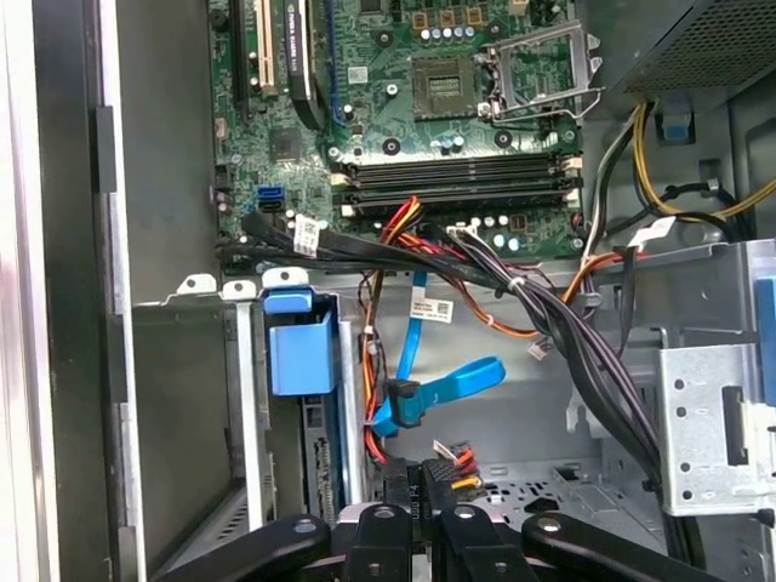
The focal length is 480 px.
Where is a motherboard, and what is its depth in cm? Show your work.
Pixel: (357, 106)
Opposite edges: (215, 129), (577, 129)
Size in the image = 577 - 215 = 362 px
Real size ≈ 24.2 cm
Depth = focal length · real size / size in the image = 480 · 24.2 / 362 = 32.1 cm
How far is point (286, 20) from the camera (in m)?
0.257
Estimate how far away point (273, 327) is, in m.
0.181
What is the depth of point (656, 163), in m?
0.327
